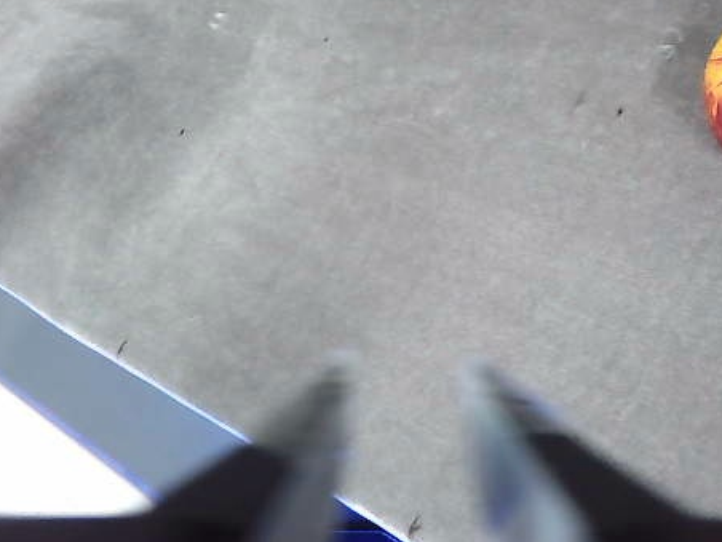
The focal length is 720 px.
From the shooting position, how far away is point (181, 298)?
463 millimetres

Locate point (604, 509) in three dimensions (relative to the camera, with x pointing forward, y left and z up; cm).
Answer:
(8.1, -2.7, -2.7)

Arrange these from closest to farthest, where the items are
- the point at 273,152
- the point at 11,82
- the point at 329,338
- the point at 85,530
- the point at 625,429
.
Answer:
the point at 85,530, the point at 625,429, the point at 329,338, the point at 273,152, the point at 11,82

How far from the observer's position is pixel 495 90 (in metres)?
0.435

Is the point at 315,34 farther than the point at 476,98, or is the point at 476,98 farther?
the point at 315,34

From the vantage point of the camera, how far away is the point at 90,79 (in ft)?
1.939

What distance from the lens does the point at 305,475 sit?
0.305 ft

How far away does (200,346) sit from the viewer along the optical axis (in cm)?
44.2

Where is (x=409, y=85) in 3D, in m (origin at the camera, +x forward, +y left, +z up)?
(0.463, -0.032, 0.121)

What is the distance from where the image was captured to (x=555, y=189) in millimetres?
394

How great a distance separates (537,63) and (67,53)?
15.80 inches

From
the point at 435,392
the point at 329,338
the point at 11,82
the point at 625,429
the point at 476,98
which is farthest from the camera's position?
the point at 11,82

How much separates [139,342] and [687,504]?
12.66 inches

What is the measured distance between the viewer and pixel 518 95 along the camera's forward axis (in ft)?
1.405

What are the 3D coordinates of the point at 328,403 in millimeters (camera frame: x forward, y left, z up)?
(117, 5, -21)

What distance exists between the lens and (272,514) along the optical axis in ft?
0.268

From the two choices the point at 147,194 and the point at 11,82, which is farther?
the point at 11,82

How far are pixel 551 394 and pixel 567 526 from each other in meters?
0.284

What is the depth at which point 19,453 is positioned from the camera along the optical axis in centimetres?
45.8

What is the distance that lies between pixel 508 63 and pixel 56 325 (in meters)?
0.339

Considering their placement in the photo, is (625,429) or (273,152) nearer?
(625,429)

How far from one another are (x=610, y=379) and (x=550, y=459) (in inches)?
10.61

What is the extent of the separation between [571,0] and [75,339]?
384mm
